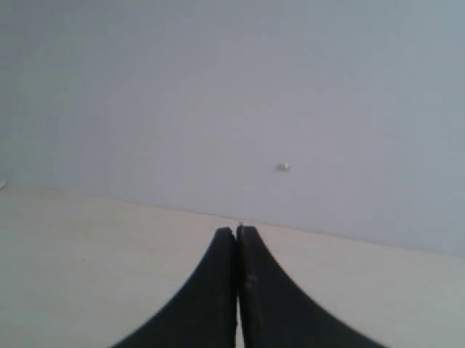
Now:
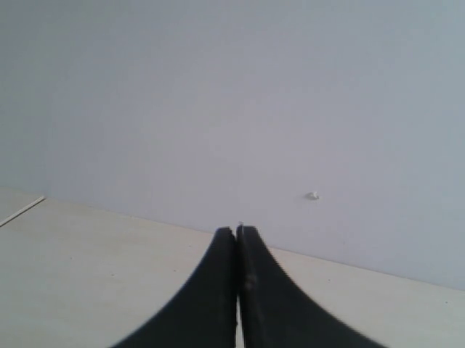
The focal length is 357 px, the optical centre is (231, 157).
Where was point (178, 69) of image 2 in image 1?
[137, 40]
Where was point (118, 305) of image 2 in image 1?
[87, 288]
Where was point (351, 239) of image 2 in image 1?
[321, 208]
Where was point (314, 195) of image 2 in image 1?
[284, 166]
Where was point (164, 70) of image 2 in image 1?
[122, 42]
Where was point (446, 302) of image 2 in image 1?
[411, 263]
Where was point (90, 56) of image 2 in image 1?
[40, 28]
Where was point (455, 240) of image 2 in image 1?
[420, 203]
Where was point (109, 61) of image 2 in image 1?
[61, 33]
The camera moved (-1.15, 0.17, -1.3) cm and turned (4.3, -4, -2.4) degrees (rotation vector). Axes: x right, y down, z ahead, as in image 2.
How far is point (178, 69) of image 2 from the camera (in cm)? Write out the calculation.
Match in image 1: (137, 40)
Lens distortion: small
Corrected for the turn = (137, 40) rotated by (-4.3, 4, 2.4) degrees = (169, 67)
Shift in x = 169 − 178 = -9 px, too small to triangulate
Depth by eye ≈ 61.3 cm
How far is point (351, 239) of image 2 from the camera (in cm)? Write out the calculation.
Match in image 1: (321, 208)
Lens distortion: small
Corrected for the turn = (321, 208) rotated by (-4.3, 4, 2.4) degrees = (347, 241)
Shift in x = 347 − 351 = -4 px, too small to triangulate
Depth by eye ≈ 68.7 cm
